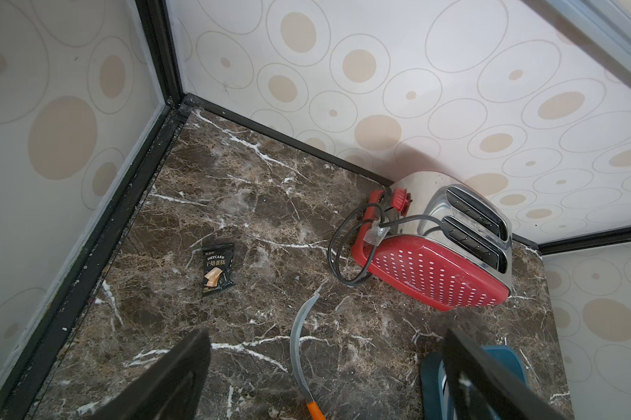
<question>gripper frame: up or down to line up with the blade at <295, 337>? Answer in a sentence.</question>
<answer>For pointing at the blade at <295, 337>, the required vertical shift in the gripper frame is down.</answer>
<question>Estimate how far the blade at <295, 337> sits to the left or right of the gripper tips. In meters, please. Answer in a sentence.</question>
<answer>The left/right gap between the gripper fingers and the blade at <295, 337> measures 0.056 meters to the left.</answer>
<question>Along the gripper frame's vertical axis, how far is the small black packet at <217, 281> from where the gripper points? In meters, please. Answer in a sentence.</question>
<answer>The up/down offset of the small black packet at <217, 281> from the tool axis, in the gripper frame, is 0.191 meters down.</answer>
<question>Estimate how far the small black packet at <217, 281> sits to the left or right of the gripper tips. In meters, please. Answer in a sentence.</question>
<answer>The left/right gap between the gripper fingers and the small black packet at <217, 281> measures 0.181 meters to the left.</answer>
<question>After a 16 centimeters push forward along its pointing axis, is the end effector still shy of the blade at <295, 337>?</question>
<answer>Yes</answer>
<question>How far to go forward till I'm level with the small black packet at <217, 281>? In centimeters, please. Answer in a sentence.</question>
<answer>Depth-wise, along the approach, the small black packet at <217, 281> lies in front of the fingers by 23.8 centimeters.</answer>
